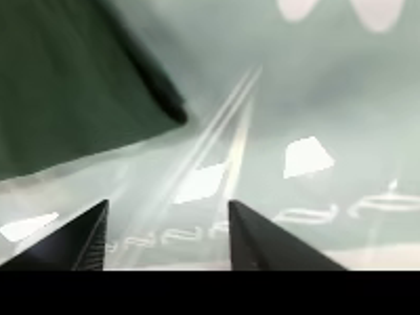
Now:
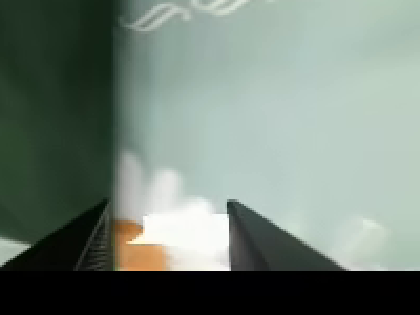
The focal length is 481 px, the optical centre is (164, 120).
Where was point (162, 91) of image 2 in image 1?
out of view
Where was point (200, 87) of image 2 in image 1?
out of view
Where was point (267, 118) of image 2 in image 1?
out of view
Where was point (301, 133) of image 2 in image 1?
out of view
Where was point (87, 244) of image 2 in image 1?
on the gripper
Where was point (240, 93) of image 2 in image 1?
out of view
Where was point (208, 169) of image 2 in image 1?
out of view
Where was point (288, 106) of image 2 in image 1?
out of view
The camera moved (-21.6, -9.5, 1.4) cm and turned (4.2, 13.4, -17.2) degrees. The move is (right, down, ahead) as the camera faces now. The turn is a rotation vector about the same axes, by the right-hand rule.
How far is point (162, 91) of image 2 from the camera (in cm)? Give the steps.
In image 1: out of view, so can't triangulate
Depth ≈ 21.6 cm
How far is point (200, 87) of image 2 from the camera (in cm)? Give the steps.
In image 1: out of view, so can't triangulate
Depth ≈ 20.7 cm
